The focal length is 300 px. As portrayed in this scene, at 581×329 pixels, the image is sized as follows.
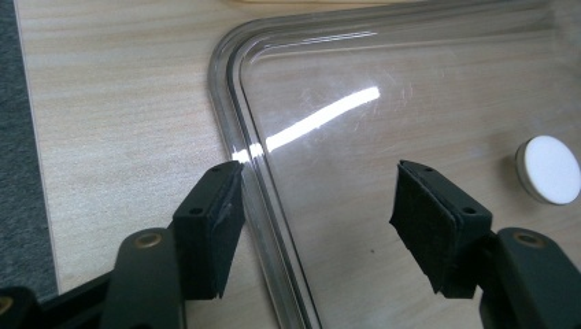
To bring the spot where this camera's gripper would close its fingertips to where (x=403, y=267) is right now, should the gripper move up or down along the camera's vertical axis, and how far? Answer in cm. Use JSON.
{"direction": "down", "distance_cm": 3.5}

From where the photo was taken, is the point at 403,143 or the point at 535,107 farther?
the point at 535,107

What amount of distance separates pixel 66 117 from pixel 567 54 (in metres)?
0.313

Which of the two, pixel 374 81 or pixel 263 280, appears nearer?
pixel 263 280

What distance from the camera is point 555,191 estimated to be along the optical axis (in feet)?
0.509

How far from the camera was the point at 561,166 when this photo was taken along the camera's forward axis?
161 millimetres

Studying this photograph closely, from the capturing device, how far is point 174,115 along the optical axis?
0.107 meters

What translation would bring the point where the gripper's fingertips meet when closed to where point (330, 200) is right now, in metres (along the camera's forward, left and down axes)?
(0.007, -0.006, 0.007)

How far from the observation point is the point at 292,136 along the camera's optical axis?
0.122m

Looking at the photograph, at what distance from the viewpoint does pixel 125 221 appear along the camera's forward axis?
0.308ft

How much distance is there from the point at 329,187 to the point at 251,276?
0.150 ft

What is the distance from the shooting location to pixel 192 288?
6.7 cm

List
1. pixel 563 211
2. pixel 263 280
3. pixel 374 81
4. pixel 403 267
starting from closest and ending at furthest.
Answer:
pixel 263 280, pixel 403 267, pixel 374 81, pixel 563 211

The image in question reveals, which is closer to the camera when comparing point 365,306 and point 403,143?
point 365,306

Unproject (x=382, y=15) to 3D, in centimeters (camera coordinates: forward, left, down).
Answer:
(16.0, -5.0, -8.0)

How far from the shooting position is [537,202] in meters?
0.164

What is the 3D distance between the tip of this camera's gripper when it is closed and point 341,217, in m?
0.018

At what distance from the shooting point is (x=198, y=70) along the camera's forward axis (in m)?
0.115

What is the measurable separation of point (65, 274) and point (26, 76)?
65mm

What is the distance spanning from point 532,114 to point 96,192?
23.5 cm

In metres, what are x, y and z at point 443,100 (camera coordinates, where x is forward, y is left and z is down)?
(0.159, -0.082, -0.034)

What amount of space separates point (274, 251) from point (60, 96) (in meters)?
0.089

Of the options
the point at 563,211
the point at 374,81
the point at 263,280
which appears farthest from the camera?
the point at 563,211

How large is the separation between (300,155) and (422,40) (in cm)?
10.7

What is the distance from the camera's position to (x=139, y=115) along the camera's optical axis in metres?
0.103

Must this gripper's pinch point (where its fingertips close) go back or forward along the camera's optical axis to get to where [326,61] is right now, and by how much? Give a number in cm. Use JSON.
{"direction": "forward", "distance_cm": 2.5}

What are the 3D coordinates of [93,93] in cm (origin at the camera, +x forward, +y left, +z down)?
(10.1, 6.7, -2.4)
